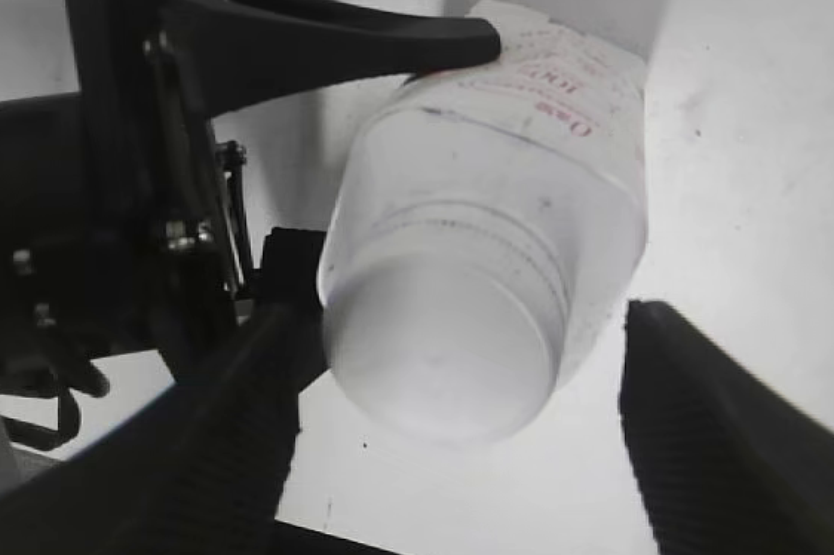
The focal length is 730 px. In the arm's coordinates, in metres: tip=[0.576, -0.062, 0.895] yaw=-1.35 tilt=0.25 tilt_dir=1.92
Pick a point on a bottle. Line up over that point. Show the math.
Bottle: pixel (486, 242)
Going straight down, the gripper lands at: (460, 357)
Gap right in the image ≈ 0.004 m
Gap up in the image ≈ 0.021 m
Image right, in the arm's axes = (cos(yaw), sin(yaw)) = (cos(-1.35), sin(-1.35)) = (0.219, -0.976)
Image up, in the arm's axes = (-sin(yaw), cos(yaw)) = (0.976, 0.219)
Move = gap right · image right + gap up · image up = 0.004 · (0.219, -0.976) + 0.021 · (0.976, 0.219) = (0.021, 0.001) m
Goal = tip + move = (0.576, -0.062) + (0.021, 0.001) = (0.597, -0.061) m
Distance to move = √(0.021² + 0.001²) = 0.021 m
Already lined up (within 0.02 m)? 0.021 ≥ 0.02, so no
